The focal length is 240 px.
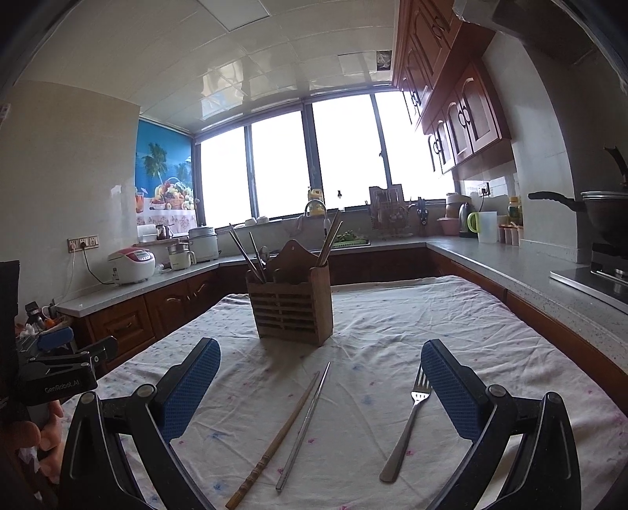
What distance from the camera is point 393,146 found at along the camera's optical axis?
193.5 centimetres

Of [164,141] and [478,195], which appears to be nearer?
[478,195]

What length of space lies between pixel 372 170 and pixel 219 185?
5.207 feet

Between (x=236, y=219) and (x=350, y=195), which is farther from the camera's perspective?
(x=236, y=219)

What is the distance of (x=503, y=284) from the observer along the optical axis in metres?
0.454

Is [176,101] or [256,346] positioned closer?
[256,346]

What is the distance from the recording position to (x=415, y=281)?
68.7 cm

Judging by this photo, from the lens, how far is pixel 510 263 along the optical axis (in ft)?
1.805

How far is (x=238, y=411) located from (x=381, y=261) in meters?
1.276

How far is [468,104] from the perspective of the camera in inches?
32.60

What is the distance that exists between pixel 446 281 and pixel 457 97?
105.8 cm

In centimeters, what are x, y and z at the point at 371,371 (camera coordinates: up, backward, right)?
(-14.2, -31.0, 7.3)

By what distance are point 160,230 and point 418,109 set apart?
2.236 m

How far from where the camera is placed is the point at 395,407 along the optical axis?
0.228 m

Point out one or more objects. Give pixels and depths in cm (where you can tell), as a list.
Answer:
- wooden chopstick [281,436]: 20.3 cm
- metal chopstick [306,424]: 22.1 cm
- stove [596,290]

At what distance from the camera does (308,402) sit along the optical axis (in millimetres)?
260

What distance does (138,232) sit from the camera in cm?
147.5

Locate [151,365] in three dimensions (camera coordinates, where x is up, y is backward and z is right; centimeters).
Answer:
(-18.1, -34.7, -31.5)
